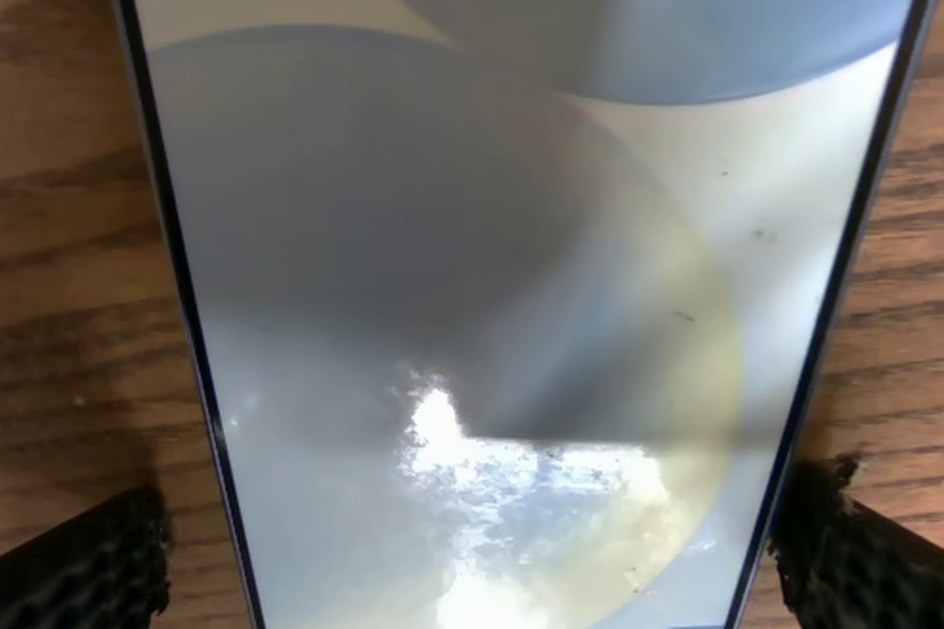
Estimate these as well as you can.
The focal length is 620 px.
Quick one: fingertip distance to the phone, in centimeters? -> About 5.8 centimeters straight-line.
